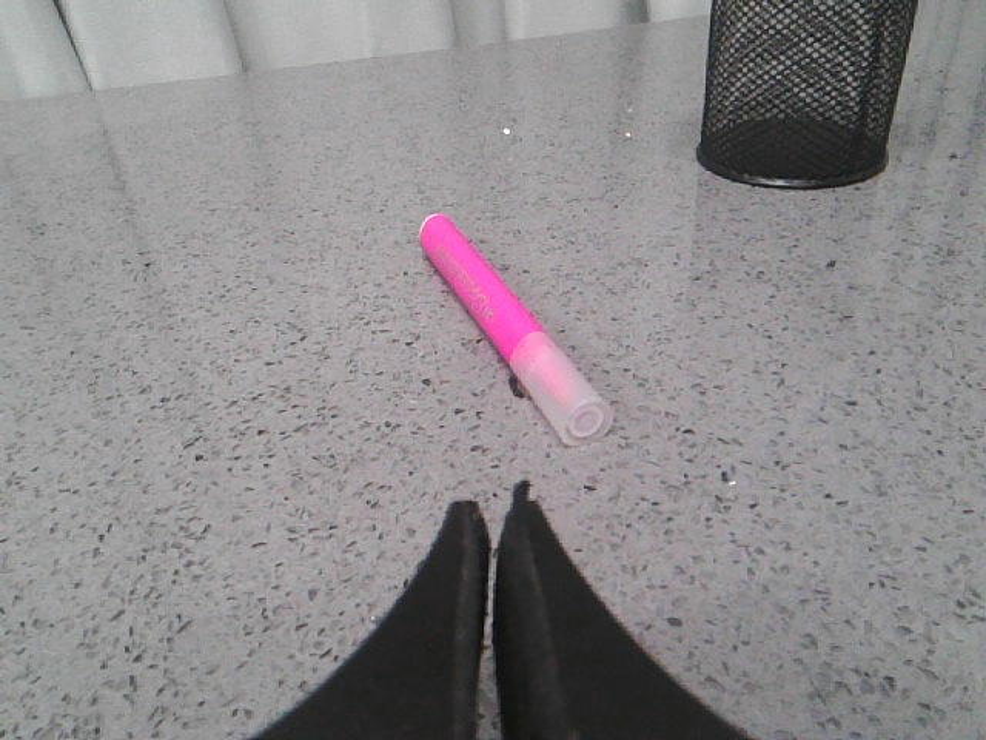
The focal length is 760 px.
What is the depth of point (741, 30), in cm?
30.8
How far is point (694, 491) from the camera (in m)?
0.19
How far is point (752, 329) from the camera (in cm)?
24.1
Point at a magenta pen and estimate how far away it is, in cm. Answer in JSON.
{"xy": [563, 393], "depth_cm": 20.6}
